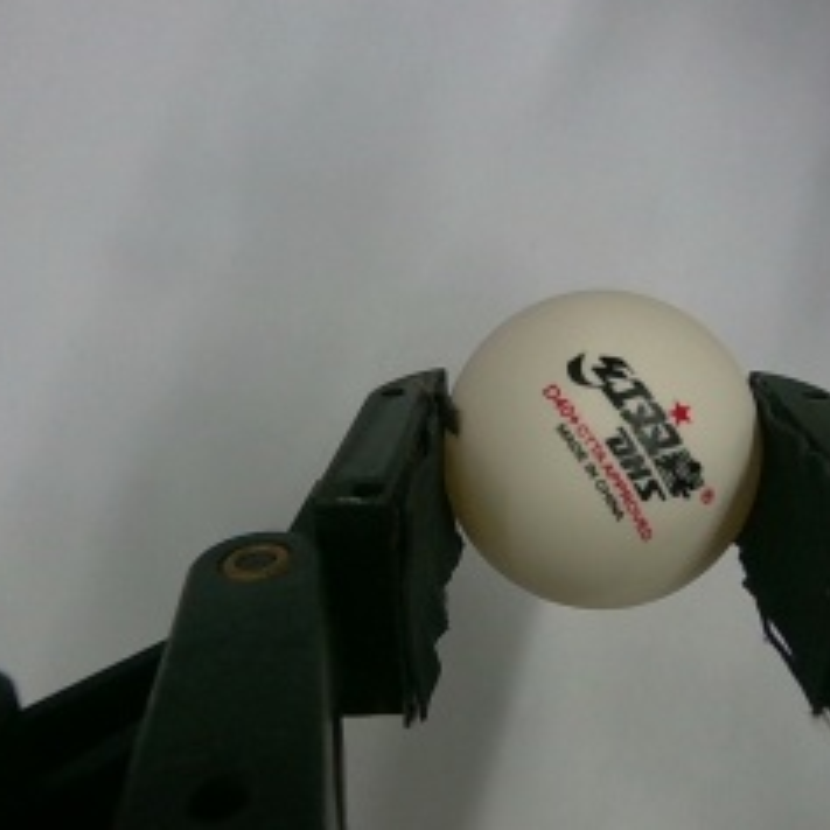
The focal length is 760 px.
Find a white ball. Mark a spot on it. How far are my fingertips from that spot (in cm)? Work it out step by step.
Where the fingertips would meet: at (590, 460), depth ≈ 11.4 cm
White ball: at (604, 453), depth ≈ 7.1 cm
Forward = object depth - fingertip depth = 7.1 - 11.4 = -4.3 cm
Right of the fingertips ≈ -0.2 cm
Down from the fingertips ≈ -0.3 cm
Straight-line distance = √(forward² + right² + down²) = √((-4.3)² + (-0.2)² + (-0.3)²) = 4.3 cm
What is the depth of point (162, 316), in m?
0.177
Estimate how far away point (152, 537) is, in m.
0.167
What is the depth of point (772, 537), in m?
0.084
